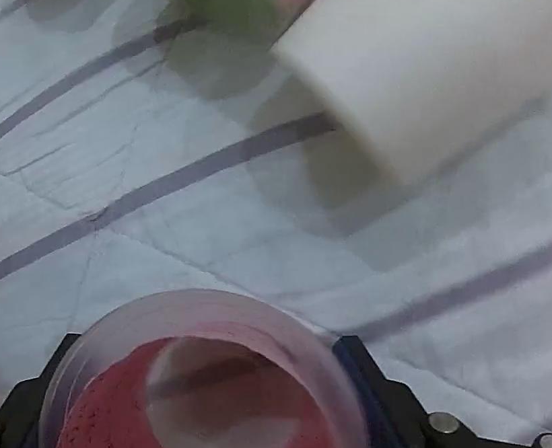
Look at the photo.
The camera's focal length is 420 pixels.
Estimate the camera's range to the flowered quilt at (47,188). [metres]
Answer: Not in the image.
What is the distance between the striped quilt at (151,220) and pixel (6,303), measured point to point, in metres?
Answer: 0.080 metres.
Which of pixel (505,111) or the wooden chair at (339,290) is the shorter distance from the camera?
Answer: No wooden chair in view.
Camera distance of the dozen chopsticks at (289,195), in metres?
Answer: No dozen chopsticks visible.
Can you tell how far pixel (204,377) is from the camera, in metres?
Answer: 0.133 metres.
